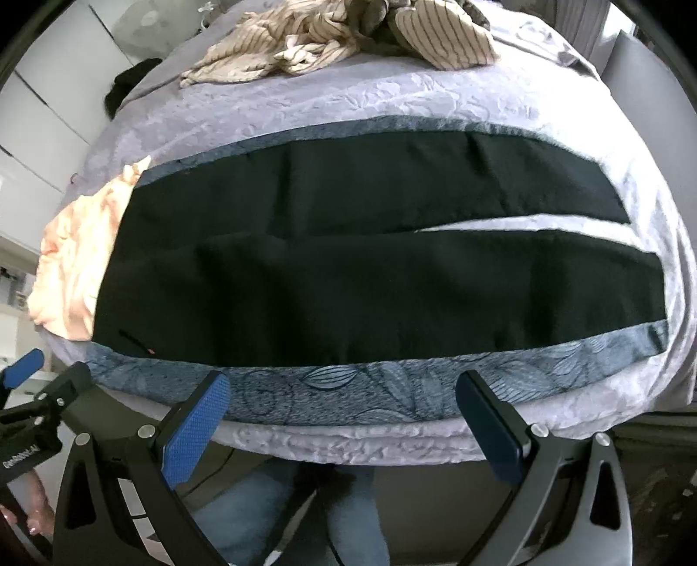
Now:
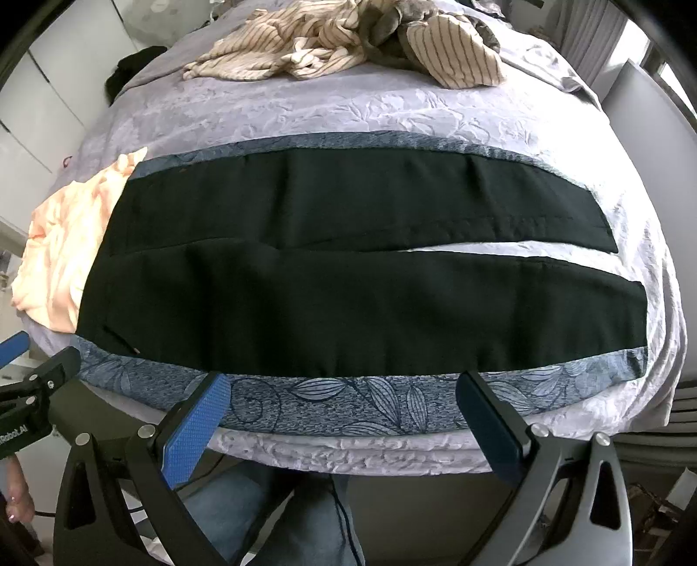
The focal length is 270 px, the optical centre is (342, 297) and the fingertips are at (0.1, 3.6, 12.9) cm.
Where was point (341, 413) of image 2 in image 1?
[354, 401]
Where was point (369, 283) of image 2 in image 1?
[377, 266]
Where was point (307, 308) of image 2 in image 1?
[316, 295]
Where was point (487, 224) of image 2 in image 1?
[495, 200]
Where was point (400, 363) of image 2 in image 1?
[415, 346]
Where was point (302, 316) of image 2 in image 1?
[312, 303]
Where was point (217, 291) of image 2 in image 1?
[227, 285]
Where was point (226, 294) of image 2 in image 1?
[236, 288]
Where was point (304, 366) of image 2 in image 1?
[318, 354]
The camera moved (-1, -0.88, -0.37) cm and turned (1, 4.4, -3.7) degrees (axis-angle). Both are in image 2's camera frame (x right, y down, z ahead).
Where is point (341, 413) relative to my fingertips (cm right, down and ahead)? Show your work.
Match in image 1: (354, 401)
Lens distortion: too large to triangulate
Estimated depth ≈ 22.0 cm
Right of the camera ≈ -0.1 cm
Down from the camera ≈ 10.1 cm
From the fingertips = (right, down, depth) − fingertips = (-0.1, 10.1, 22.0) − (0.1, 3.6, 12.9) = (-0.2, 6.5, 9.1) cm
Would the fingertips close on that exact spot? no
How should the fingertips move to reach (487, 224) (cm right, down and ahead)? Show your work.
Match in image 1: (495, 200)
Lens distortion: too large to triangulate
Estimated depth ≈ 26.8 cm
Right of the camera ≈ 16.6 cm
Down from the camera ≈ -8.4 cm
From the fingertips = (right, down, depth) − fingertips = (16.6, -8.4, 26.8) − (0.1, 3.6, 12.9) = (16.5, -12.0, 13.9) cm
Would the fingertips close on that exact spot? no
